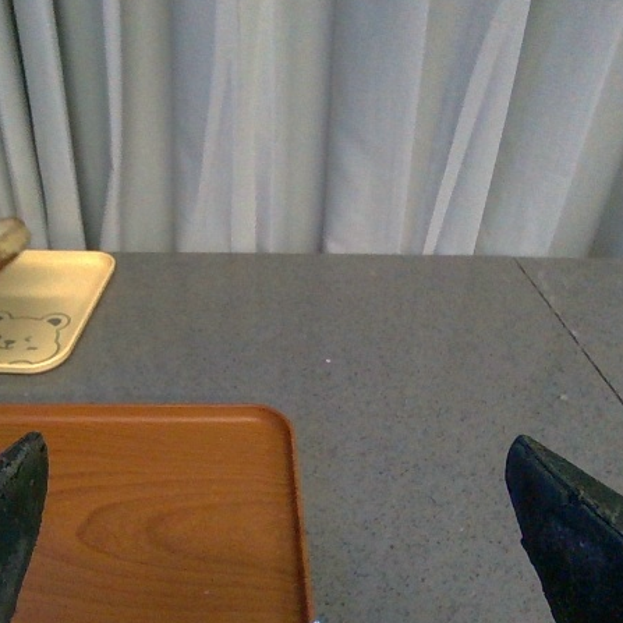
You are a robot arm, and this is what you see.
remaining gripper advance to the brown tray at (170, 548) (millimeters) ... 156
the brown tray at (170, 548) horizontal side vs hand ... left
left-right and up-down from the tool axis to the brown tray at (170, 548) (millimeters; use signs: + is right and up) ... -47, -227
